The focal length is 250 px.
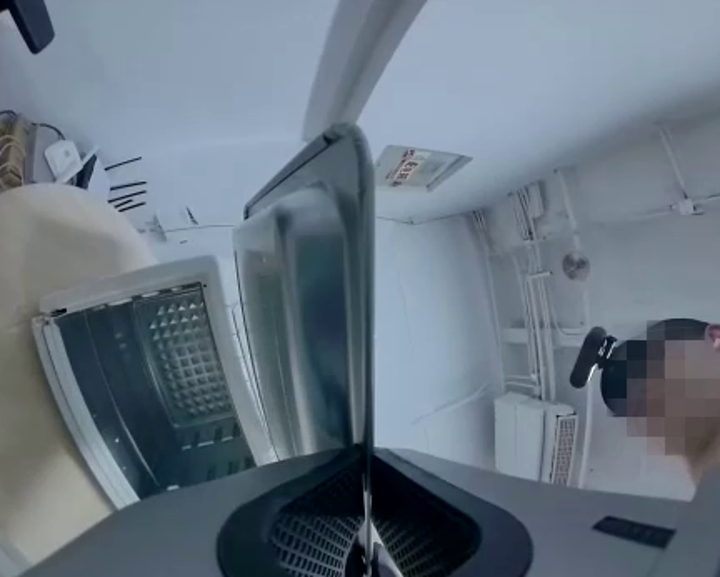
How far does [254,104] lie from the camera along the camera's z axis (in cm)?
88.9

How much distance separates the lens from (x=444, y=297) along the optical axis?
223.0 cm

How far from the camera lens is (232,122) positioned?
944mm

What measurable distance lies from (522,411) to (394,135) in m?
2.28

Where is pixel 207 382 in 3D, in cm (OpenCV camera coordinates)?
(-33.3, 19.6, 47.4)

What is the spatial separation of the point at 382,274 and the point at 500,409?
170.7cm

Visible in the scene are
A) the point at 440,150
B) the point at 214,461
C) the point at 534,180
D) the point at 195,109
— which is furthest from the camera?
the point at 534,180

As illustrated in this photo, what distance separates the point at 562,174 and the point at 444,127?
1.22 m

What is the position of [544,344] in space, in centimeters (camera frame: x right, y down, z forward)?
(162.1, 45.8, 186.5)

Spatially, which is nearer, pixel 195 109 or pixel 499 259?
pixel 195 109

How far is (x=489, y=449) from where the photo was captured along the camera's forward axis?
2.17 m

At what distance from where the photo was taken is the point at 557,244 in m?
1.67

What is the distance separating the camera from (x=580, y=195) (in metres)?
1.44

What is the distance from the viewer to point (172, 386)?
0.44 m

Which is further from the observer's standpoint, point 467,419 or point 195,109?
point 467,419

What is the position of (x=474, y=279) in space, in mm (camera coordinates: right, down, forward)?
(1122, -106, 2351)

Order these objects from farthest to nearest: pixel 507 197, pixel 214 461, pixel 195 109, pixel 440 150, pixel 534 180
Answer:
1. pixel 507 197
2. pixel 534 180
3. pixel 440 150
4. pixel 195 109
5. pixel 214 461

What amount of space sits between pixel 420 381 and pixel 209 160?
2147 mm

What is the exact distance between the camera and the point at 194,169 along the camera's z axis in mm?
1112

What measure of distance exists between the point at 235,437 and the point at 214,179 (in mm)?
1328

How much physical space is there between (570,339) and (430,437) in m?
1.50

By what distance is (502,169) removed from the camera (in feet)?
4.91

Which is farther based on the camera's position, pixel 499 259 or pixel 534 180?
pixel 499 259
